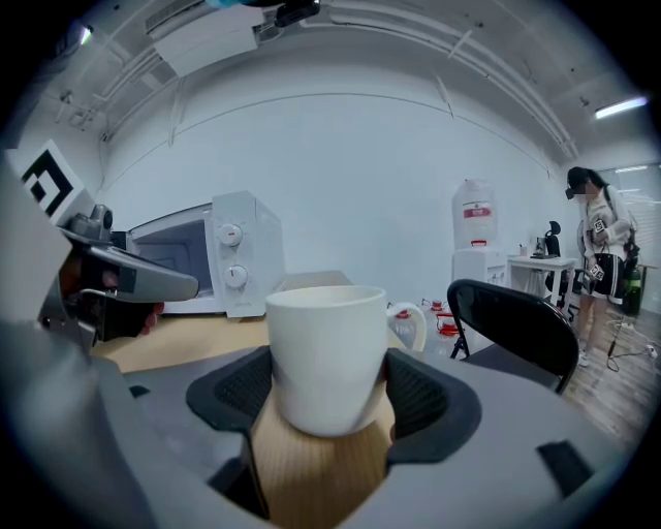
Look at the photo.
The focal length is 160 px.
the spot at (x=196, y=175)/the spot at (x=332, y=338) closer to camera: the spot at (x=332, y=338)
the spot at (x=472, y=250) distance to camera: 82cm
lens-to-spot at (x=427, y=284) distance: 102cm
the spot at (x=339, y=126) to the spot at (x=472, y=250) straight line: 124cm
